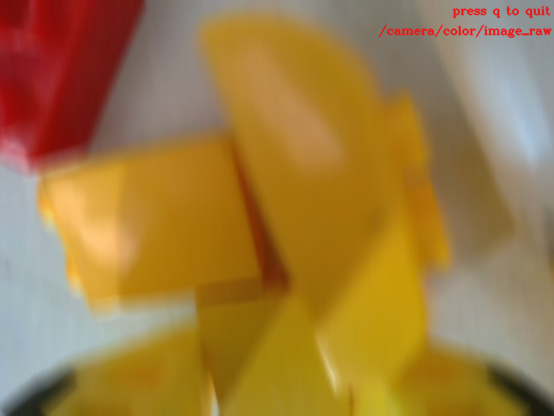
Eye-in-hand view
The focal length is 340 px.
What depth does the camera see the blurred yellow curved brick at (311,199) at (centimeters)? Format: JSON {"value_cm": 5.8}
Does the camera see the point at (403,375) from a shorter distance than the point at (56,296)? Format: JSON {"value": true}
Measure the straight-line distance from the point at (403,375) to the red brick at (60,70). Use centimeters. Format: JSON {"value_cm": 8.2}
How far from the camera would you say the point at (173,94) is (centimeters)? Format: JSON {"value_cm": 7.3}
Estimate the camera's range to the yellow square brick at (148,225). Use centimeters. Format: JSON {"value_cm": 6.6}
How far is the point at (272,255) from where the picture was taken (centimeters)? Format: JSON {"value_cm": 7.4}
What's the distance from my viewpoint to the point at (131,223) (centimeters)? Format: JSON {"value_cm": 6.6}
